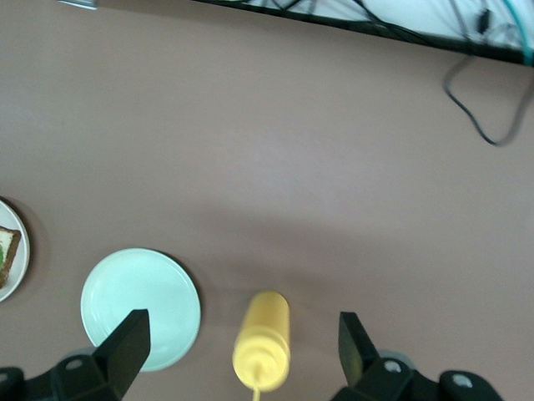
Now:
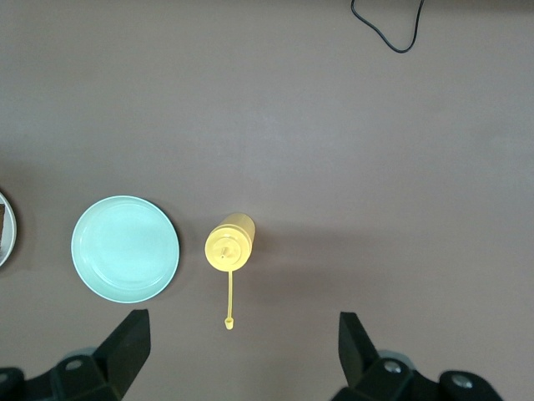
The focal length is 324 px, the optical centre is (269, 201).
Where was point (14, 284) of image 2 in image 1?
[15, 318]
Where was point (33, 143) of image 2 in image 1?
[64, 171]
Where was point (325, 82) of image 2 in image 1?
[399, 163]
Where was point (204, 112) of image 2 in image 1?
[254, 172]
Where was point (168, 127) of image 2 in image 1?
[212, 181]
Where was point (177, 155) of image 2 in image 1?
[215, 214]
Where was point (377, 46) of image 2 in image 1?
[467, 132]
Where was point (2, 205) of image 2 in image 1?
[18, 232]
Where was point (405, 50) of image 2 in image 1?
[499, 143]
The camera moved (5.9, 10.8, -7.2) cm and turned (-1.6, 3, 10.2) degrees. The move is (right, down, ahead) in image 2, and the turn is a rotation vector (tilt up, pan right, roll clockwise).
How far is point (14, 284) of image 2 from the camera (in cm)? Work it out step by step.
In image 1: (15, 318)
Lens distortion: small
Without the rotation = (15, 318) rotated by (1.6, -3, -10.2) degrees = (15, 358)
Parallax in y = 358 − 284 = 74 px
Pixels from centre = 358 − 201 = 157 px
Depth = (focal length × move down − pixels from centre × move ahead) ÷ parallax = (324 × 10.8 − 157 × (-7.2)) ÷ 74 = (3499.2 − (-1130.4)) ÷ 74 = 4629.6 ÷ 74 = 62.6 cm
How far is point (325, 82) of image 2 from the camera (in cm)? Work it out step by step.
In image 1: (399, 163)
Lens distortion: small
Without the rotation = (399, 163) rotated by (1.6, -3, -10.2) degrees = (371, 134)
Parallax in y = 134 − 82 = 52 px
Pixels from centre = 134 − 201 = -67 px
Depth = (focal length × move down − pixels from centre × move ahead) ÷ parallax = (324 × 10.8 − (-67) × (-7.2)) ÷ 52 = (3499.2 − 482.4) ÷ 52 = 3016.8 ÷ 52 = 58.0 cm
